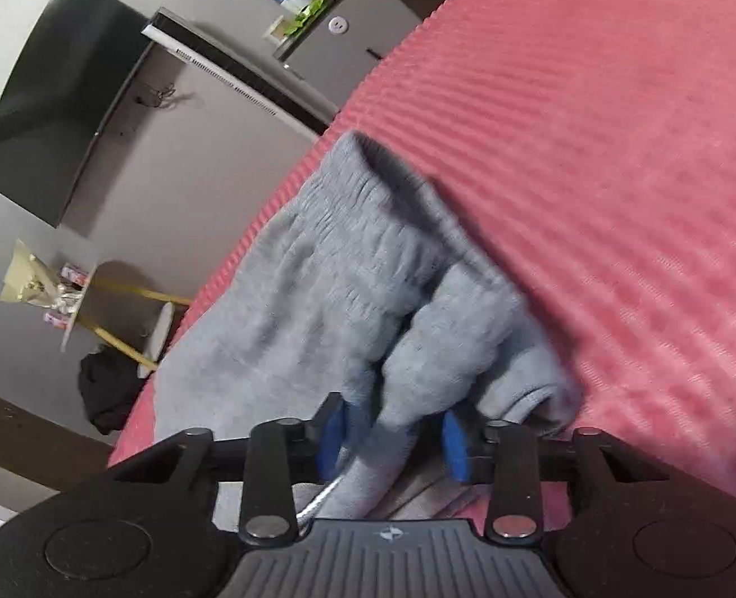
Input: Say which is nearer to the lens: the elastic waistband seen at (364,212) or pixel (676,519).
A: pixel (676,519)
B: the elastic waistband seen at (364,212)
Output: A
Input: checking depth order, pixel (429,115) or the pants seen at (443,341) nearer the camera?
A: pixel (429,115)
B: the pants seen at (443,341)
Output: B
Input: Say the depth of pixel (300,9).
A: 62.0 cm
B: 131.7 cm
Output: B
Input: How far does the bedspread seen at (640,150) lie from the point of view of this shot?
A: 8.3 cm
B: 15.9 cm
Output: B
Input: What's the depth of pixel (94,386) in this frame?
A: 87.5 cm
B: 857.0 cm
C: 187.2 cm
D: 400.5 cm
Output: C
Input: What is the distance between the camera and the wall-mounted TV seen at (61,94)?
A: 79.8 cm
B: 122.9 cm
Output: B
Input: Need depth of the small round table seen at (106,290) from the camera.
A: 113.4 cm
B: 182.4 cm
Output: B
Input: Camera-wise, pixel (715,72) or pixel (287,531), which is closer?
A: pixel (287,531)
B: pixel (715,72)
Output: A
